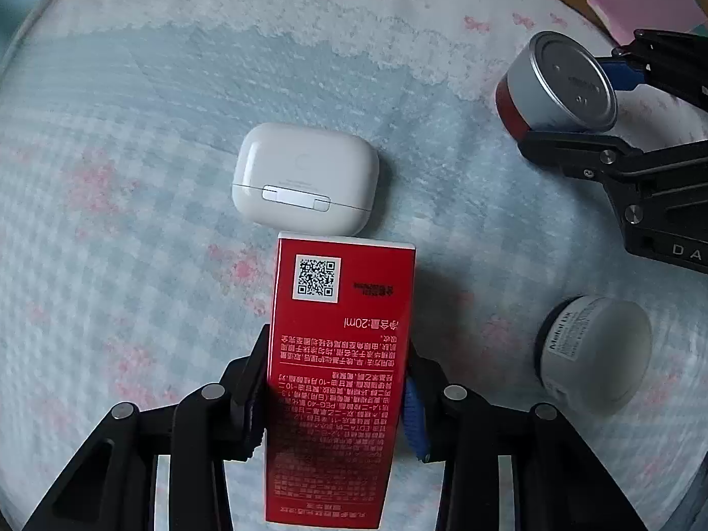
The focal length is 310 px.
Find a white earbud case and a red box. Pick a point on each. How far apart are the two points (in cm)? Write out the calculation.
White earbud case: at (305, 178), depth ≈ 12.5 cm
Red box: at (340, 376), depth ≈ 9.0 cm
Gap in the image plane ≈ 7.2 cm
Depth gap = 12.5 − 9.0 = 3.5 cm
Total distance = √(gap in the image plane² + depth gap²) = √(7.2² + 3.5²) = 8.0 cm
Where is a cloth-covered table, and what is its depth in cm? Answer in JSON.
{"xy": [106, 173], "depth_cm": 13.4}
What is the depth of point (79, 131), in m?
0.128
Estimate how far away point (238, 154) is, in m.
0.134
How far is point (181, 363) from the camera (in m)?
0.135
